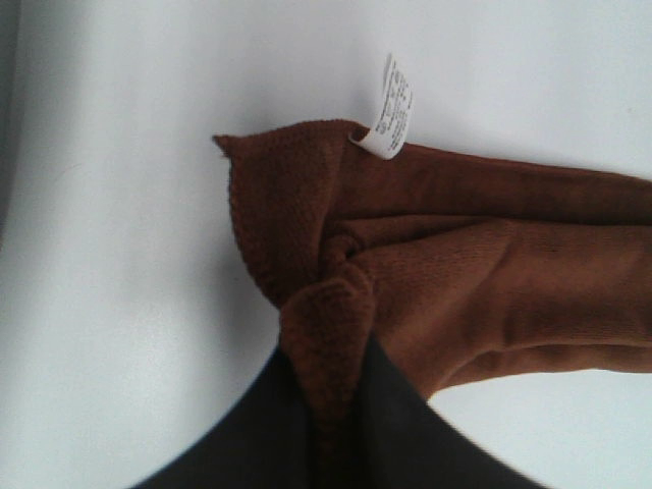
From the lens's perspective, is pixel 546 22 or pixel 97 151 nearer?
pixel 97 151

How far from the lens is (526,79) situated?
27.9 centimetres

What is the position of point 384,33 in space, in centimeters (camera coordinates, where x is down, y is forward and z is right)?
(-9.8, 26.1, 3.1)

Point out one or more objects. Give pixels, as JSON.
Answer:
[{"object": "tag", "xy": [392, 107]}]

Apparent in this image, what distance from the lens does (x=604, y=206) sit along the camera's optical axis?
0.266m

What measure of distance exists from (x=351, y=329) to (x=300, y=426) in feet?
0.111

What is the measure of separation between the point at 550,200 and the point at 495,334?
7.6cm

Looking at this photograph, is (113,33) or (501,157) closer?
(113,33)

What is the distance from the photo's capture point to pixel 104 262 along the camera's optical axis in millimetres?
240

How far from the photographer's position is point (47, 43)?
23.0 cm

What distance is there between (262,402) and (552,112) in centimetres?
26.1

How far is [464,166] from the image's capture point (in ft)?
0.798

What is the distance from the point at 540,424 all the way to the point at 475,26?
227 mm

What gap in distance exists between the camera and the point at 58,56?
231 millimetres

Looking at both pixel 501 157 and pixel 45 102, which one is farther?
pixel 501 157

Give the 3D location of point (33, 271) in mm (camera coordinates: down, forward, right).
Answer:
(23, 234, -134)

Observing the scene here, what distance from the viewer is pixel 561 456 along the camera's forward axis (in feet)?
0.975

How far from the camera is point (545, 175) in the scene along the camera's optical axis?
257 millimetres
